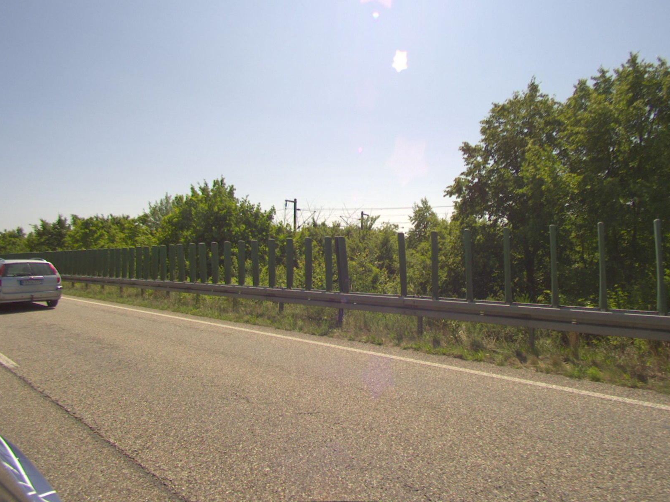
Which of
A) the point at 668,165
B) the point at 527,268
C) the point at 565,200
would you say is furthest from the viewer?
the point at 527,268

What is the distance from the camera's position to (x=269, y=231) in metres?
23.1

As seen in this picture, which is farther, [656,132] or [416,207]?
[416,207]

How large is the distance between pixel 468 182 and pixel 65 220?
47.3 m

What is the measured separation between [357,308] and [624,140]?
315 inches

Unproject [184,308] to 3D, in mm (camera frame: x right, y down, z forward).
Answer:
(-4273, 1588, 11979)

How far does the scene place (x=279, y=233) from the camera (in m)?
23.3

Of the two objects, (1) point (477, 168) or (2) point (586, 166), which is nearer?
(2) point (586, 166)

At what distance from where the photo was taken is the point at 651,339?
542 cm

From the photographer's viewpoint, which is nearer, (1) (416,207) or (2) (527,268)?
(2) (527,268)

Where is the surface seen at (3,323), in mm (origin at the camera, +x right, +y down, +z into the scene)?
(-7805, 1652, 10056)

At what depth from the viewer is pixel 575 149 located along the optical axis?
485 inches

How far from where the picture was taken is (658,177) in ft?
30.4

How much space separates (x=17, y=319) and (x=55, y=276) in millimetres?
1414

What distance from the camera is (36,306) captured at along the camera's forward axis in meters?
10.2

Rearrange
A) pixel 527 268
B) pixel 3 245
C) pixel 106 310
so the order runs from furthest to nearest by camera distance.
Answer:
pixel 3 245
pixel 527 268
pixel 106 310

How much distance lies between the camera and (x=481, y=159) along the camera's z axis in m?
14.3

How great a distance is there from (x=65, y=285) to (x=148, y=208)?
3314cm

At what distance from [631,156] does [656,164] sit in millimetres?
1304

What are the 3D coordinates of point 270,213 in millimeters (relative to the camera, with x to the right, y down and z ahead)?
(-3679, -2087, 23927)

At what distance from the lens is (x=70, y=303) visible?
10.7 metres

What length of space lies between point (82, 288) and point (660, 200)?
14.1 metres

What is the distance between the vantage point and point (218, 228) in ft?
72.4
